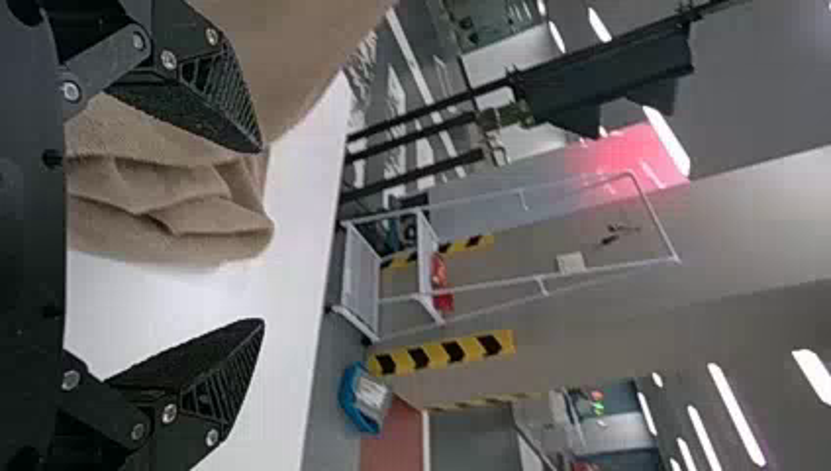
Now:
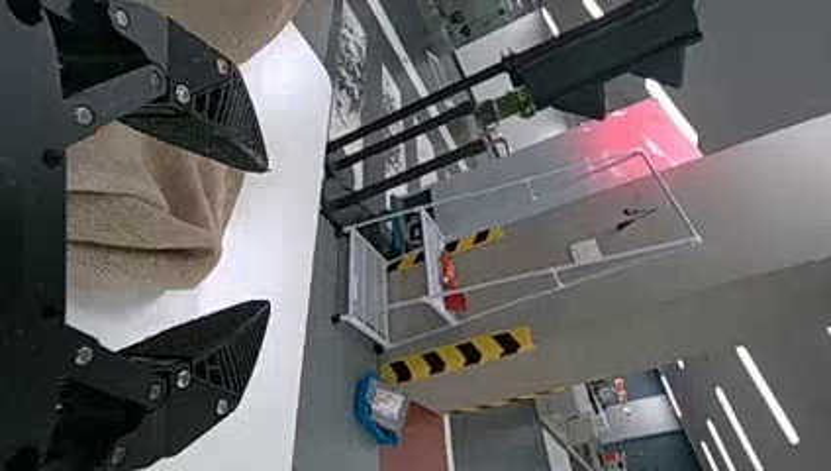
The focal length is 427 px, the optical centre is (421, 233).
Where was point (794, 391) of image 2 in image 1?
[762, 414]
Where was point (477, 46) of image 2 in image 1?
[483, 54]
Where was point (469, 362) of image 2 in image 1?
[452, 359]
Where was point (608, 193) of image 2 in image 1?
[596, 209]
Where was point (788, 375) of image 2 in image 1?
[757, 398]
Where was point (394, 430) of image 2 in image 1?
[376, 419]
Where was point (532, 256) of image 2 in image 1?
[520, 263]
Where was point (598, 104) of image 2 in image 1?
[594, 125]
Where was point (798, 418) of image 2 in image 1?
[766, 442]
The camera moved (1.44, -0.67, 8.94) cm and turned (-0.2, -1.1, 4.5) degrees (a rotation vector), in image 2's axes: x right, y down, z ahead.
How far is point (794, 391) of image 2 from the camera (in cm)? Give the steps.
Same point in image 1: (762, 414)
Lens distortion: small
With the camera's turn undone = (762, 414) rotated by (0.2, 1.1, -4.5) degrees = (789, 387)
Disparity in x = 789 - 794 = -5 px, too small to triangulate
Estimated depth ~ 420.6 cm
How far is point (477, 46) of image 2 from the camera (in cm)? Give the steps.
Same point in image 1: (483, 54)
Lens distortion: small
With the camera's turn undone = (483, 54) rotated by (0.2, 1.1, -4.5) degrees = (477, 47)
Disparity in y = 47 - 46 = 1 px, too small to triangulate
Estimated depth ~ 907.9 cm
